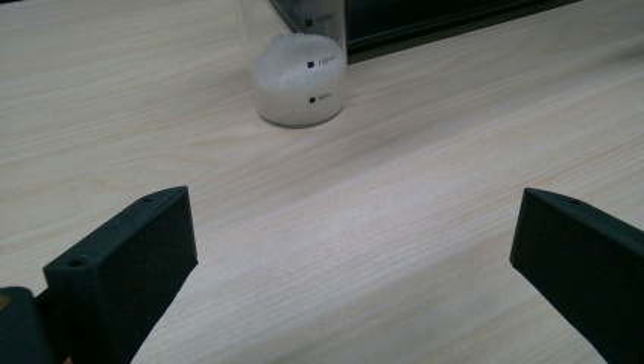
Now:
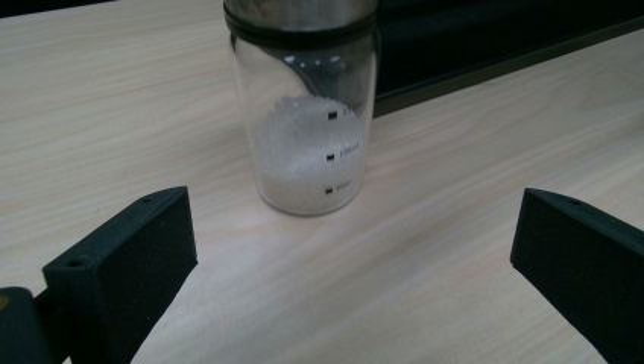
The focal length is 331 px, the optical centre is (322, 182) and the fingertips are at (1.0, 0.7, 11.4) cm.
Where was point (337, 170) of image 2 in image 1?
[318, 80]
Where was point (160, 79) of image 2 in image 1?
[177, 38]
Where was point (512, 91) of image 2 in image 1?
[486, 41]
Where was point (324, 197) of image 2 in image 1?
[308, 108]
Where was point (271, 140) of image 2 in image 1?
[266, 62]
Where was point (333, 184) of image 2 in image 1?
[315, 93]
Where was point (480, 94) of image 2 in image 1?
[457, 43]
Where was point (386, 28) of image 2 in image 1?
out of view
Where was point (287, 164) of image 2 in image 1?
[278, 77]
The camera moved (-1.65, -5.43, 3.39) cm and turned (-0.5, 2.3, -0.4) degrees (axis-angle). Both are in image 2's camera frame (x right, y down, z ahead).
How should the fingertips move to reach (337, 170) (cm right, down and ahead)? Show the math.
Match in image 1: (318, 80)
Lens distortion: small
Without the rotation = (318, 80) rotated by (0.5, -2.3, 0.4) degrees = (305, 77)
Shift in y = 77 - 170 = -93 px
Pixels from centre = 77 - 182 = -105 px
Depth = (focal length * move down - pixels from centre * move ahead) / shift = (331 * (-5.43) - (-105) * 3.39) / (-93) = (-1797.33 - (-355.95)) / (-93) = -1441.38 / (-93) = 15.5 cm
Right of the camera = (x - centre x) * depth / focal length = (337 - 322) * 15.5 / 331 = 0.7 cm
Down from the camera = (y - centre y) * depth / focal length = (170 - 182) * 15.5 / 331 = -0.6 cm
From the fingertips = (right, down, depth) - fingertips = (0.7, -0.6, 15.5) - (1.0, 0.7, 11.4) = (-0.3, -1.3, 4.1) cm
If I closed now, would that point be between the fingertips? no
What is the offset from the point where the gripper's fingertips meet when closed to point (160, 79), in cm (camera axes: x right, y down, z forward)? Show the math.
Match in image 1: (177, 38)
Lens distortion: small
Without the rotation = (177, 38) rotated by (0.5, -2.3, 0.4) degrees = (161, 31)
Shift in y = 31 - 79 = -48 px
Pixels from centre = 31 - 182 = -151 px
Depth = (focal length * move down - pixels from centre * move ahead) / shift = (331 * (-5.43) - (-151) * 3.39) / (-48) = (-1797.33 - (-511.89)) / (-48) = -1285.44 / (-48) = 26.8 cm
Right of the camera = (x - centre x) * depth / focal length = (160 - 322) * 26.8 / 331 = -13.1 cm
Down from the camera = (y - centre y) * depth / focal length = (79 - 182) * 26.8 / 331 = -8.3 cm
From the fingertips = (right, down, depth) - fingertips = (-13.1, -8.3, 26.8) - (1.0, 0.7, 11.4) = (-14.1, -9.0, 15.4) cm
If I closed now, would that point be between the fingertips? no
